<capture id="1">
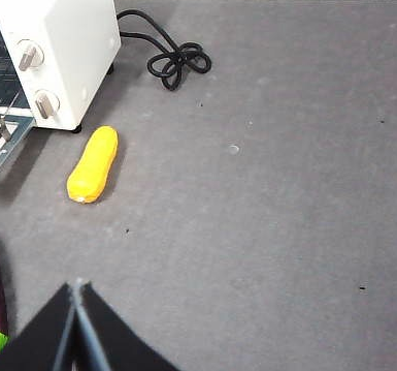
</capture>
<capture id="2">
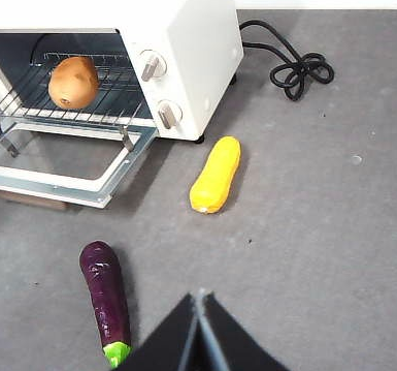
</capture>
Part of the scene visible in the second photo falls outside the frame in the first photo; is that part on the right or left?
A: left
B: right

A

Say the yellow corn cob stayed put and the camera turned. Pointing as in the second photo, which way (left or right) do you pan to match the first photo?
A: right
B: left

A

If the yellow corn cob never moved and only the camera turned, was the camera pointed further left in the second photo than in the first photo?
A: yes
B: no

A

